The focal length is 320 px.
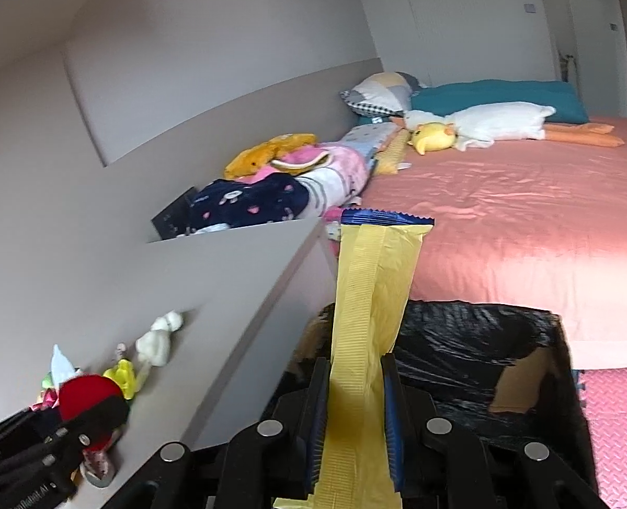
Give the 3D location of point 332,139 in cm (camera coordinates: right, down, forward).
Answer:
(8.4, -59.4, 158.4)

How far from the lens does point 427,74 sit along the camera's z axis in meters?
2.360

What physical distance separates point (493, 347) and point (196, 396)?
337 mm

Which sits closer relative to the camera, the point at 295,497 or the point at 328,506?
the point at 295,497

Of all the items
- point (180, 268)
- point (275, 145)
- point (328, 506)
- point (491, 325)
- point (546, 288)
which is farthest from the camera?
point (275, 145)

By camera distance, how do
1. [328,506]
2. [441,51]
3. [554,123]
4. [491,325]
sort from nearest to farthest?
[328,506], [491,325], [554,123], [441,51]

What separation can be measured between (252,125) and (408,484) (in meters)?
1.145

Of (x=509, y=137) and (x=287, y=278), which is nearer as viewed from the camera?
(x=287, y=278)

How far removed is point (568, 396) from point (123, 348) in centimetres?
49.0

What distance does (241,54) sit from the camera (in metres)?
0.997

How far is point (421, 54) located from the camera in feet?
7.422

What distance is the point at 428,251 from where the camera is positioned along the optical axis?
77.8 cm

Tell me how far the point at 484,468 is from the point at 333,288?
0.435 meters

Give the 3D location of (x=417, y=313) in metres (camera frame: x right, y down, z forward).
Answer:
(0.129, 0.073, 0.381)

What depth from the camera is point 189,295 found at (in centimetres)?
41.4

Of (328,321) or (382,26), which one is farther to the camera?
(382,26)

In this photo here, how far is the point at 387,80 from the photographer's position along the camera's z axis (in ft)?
5.679

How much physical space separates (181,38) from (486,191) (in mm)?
1081

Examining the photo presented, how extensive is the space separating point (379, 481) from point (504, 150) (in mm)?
1404

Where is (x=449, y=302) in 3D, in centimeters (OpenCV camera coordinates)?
(16.3, 5.7, 35.7)

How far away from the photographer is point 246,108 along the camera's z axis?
1.024 meters

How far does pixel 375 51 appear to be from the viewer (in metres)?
2.356

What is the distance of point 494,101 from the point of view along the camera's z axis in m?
1.326
